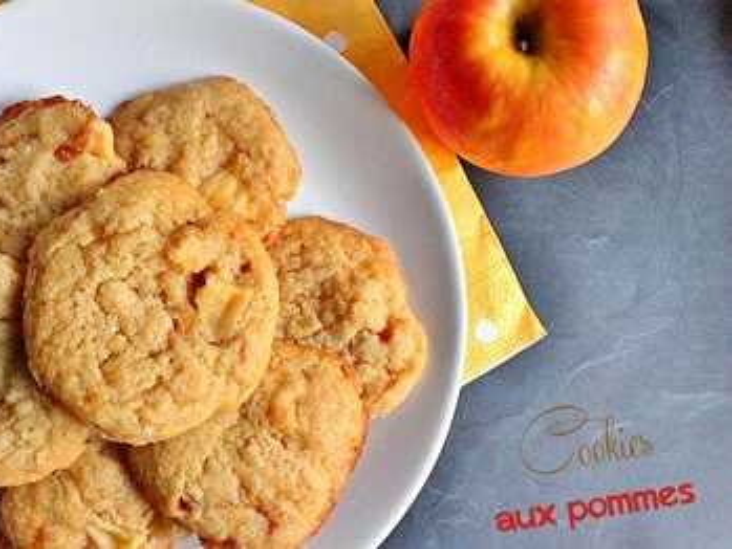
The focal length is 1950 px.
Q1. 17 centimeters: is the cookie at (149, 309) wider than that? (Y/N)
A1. N.

